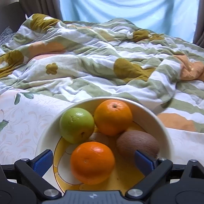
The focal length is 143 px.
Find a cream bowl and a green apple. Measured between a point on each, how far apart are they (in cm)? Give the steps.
Cream bowl: at (45, 141), depth ≈ 20.5 cm
Green apple: at (76, 125), depth ≈ 19.3 cm
Offset across the image ≈ 5.6 cm
Depth offset = 20.5 - 19.3 = 1.2 cm
Distance = √(offset across the image² + depth offset²) = √(5.6² + 1.2²) = 5.7 cm
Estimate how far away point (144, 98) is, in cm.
41.9
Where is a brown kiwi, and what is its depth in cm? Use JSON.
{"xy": [137, 143], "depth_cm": 17.3}
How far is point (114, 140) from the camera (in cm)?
21.8
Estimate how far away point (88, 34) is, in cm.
71.4
